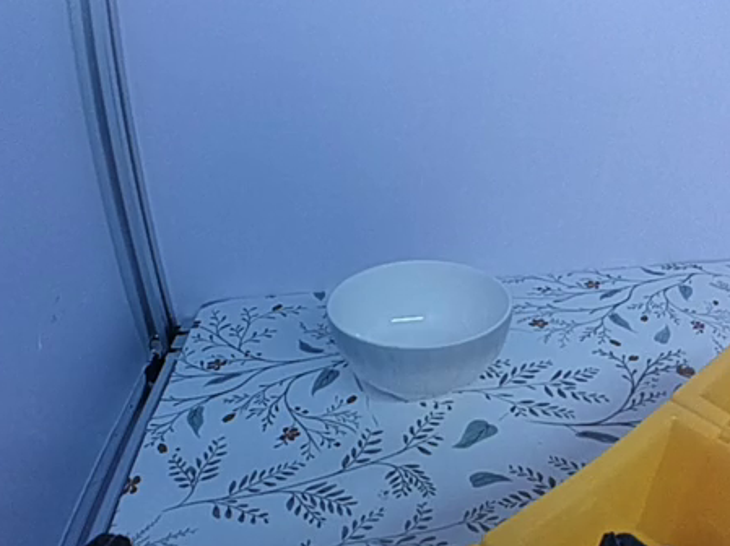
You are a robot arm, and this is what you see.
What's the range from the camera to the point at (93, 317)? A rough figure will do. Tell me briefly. The range from the camera to the point at (93, 317) is 41 centimetres.
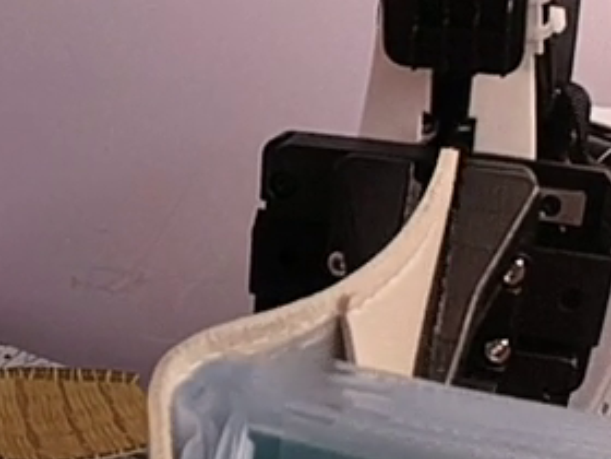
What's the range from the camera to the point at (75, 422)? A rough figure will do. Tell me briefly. The range from the camera to the point at (75, 422) is 70 centimetres.
